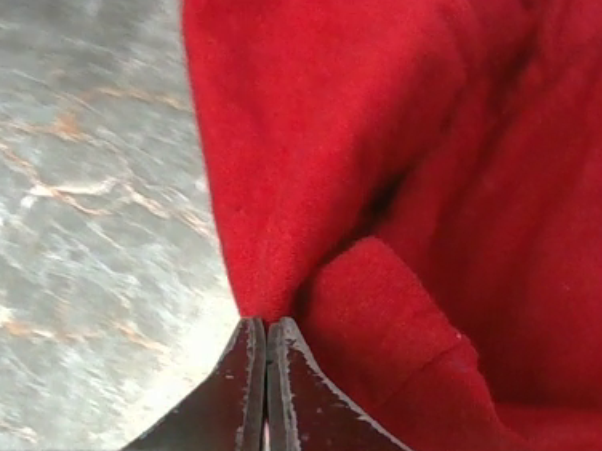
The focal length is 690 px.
is pixel [541, 143] closer than 30 centimeters to the camera
(yes/no)

Yes

Pixel [216, 389] to pixel [541, 143], how far?

15 centimeters

Is pixel [216, 389] further away from the camera than pixel [24, 191]? (yes/no)

No

Which is the closer of the two, pixel [52, 88] or pixel [232, 394]?

Pixel [232, 394]

How far does pixel [218, 327] lie from the point of view of this shot?

24 centimeters

If I'm looking through this camera, how far away is pixel [248, 399]?

10 centimeters

